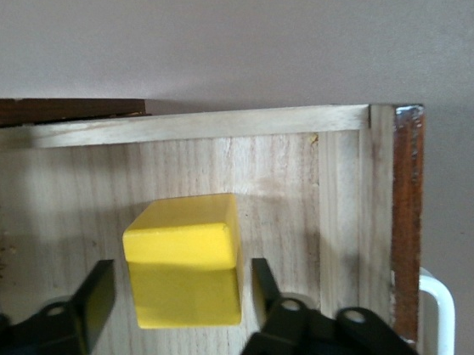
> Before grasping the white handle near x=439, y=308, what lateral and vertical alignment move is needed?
Right by 11.9 centimetres; down by 1.0 centimetres
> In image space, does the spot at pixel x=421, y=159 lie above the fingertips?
Yes
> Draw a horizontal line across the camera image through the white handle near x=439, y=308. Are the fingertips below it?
No
